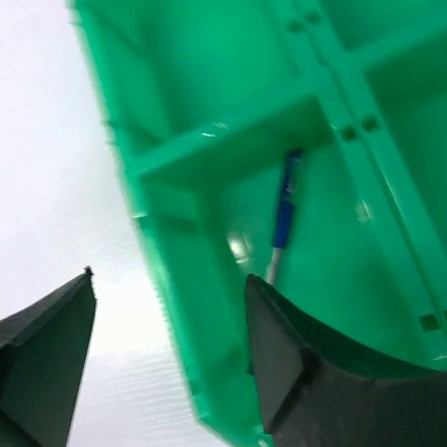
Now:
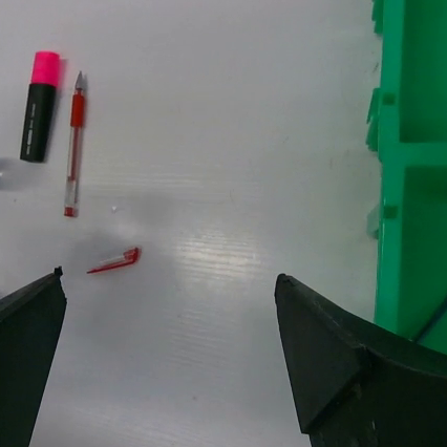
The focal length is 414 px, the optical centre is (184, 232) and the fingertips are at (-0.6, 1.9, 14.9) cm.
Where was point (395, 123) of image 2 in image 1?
[125, 143]
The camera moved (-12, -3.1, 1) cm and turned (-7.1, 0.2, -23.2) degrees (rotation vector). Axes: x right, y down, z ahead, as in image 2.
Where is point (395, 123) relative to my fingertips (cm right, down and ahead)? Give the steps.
In image 1: (125, 143)
Lens distortion: small
Corrected for the turn = (125, 143) rotated by (7.1, -0.2, 23.2) degrees = (173, 72)
Parallax in x = 173 - 395 = -222 px
Pixels from centre = 173 - 184 = -11 px
Depth = (focal length · move right - pixels from centre · move ahead) / parallax = (414 · (-12) - (-11) · 1) / (-222) = (-4968 - (-11)) / (-222) = -4957 / (-222) = 22.3 cm
Right of the camera = (x - centre x) · depth / focal length = (395 - 184) · 22.3 / 414 = 11.4 cm
Down from the camera = (y - centre y) · depth / focal length = (123 - 232) · 22.3 / 414 = -5.9 cm
From the fingertips = (right, down, depth) - fingertips = (11.4, -5.9, 22.3) - (-0.6, 1.9, 14.9) = (12.0, -7.8, 7.4) cm
Is that point where the fingertips would close? no
